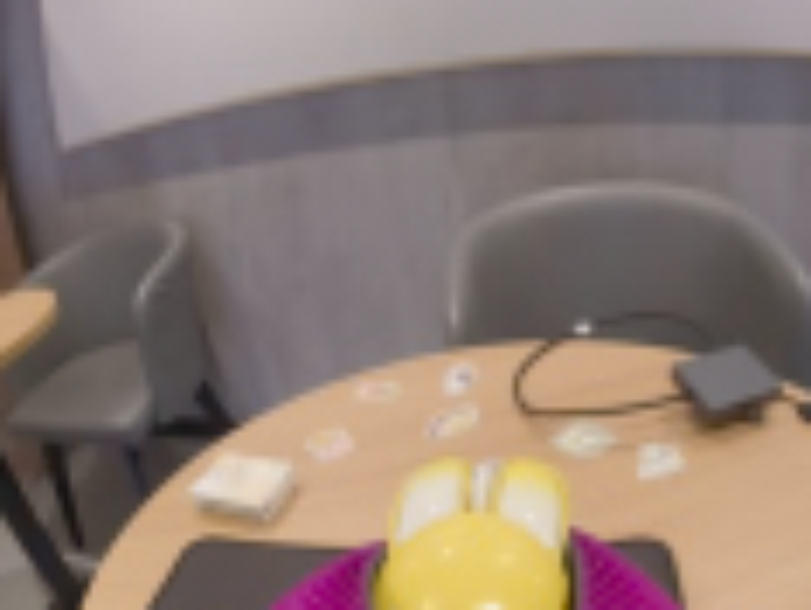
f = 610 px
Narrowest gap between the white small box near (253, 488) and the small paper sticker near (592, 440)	0.184 m
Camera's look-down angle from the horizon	22 degrees
